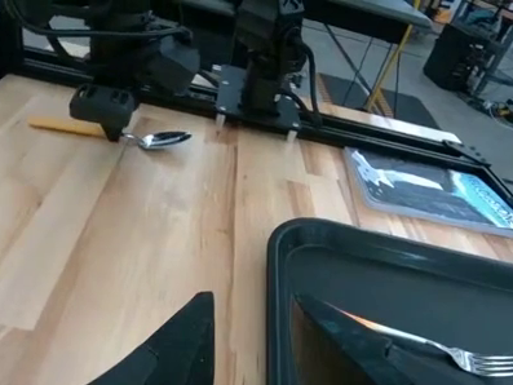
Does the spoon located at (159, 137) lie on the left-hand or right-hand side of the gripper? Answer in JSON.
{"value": "left"}
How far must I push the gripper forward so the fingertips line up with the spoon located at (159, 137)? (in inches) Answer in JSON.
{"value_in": 16.9}
